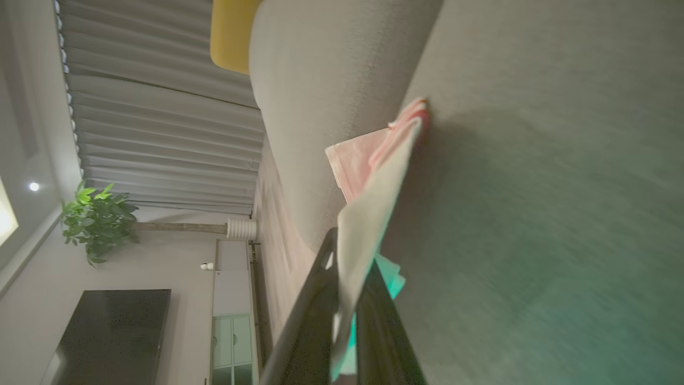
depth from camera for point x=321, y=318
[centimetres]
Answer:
roughly 6.9 cm
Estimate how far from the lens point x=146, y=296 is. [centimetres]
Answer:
roughly 246.0 cm
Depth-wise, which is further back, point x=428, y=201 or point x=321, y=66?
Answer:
point x=321, y=66
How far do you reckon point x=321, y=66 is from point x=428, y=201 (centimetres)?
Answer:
roughly 38.1 cm
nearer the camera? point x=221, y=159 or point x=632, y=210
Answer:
point x=632, y=210
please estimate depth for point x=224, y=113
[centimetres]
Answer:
roughly 319.5 cm
